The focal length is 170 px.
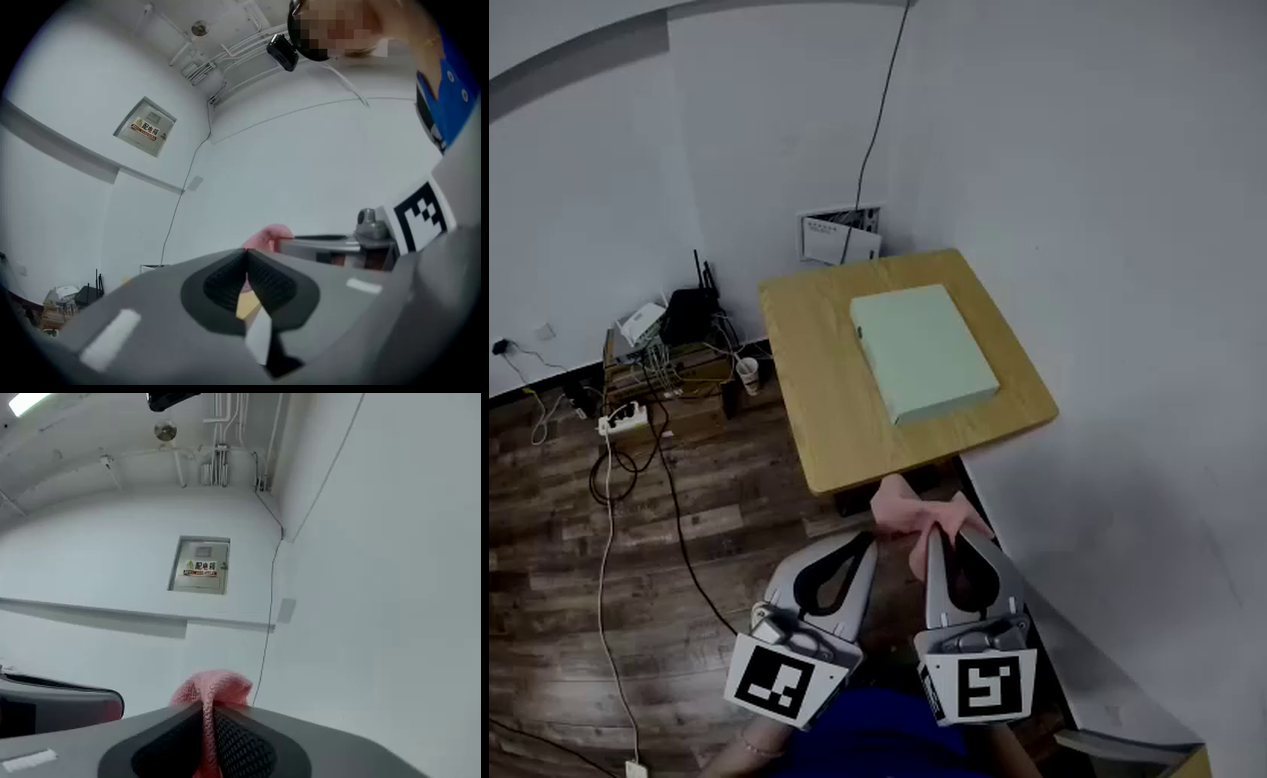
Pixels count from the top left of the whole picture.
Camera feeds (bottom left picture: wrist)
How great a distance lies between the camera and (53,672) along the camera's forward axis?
0.898 meters

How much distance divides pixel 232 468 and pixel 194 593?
1.402m

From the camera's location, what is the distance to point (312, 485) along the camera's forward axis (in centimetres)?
108.8

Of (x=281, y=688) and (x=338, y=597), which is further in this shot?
(x=281, y=688)

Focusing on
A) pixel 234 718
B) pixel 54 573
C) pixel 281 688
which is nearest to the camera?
pixel 234 718

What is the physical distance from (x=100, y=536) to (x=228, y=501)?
138.1 centimetres

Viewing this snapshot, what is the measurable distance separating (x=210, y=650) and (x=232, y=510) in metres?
1.331

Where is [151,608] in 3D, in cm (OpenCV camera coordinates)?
(-67.7, 16.0, 118.1)

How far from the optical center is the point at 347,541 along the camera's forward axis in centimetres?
74.2

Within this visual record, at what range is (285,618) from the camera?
4.089ft

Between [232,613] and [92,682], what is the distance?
135.7 centimetres

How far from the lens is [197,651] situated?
3.737 feet

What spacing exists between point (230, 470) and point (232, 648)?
1778 millimetres

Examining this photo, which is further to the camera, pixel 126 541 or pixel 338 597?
pixel 126 541

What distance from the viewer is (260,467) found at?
1668 millimetres

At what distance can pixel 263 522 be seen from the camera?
165.3 centimetres

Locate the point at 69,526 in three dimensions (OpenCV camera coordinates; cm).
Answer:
(-199.5, -82.7, 144.7)

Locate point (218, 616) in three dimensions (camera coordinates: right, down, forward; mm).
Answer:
(-158, 222, 1219)

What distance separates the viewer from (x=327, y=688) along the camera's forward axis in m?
0.676

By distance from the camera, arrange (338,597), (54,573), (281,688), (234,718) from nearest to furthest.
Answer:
(234,718) → (338,597) → (281,688) → (54,573)

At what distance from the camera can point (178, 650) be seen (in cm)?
121.0

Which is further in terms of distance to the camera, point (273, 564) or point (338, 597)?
point (273, 564)

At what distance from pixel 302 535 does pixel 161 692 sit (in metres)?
1.576
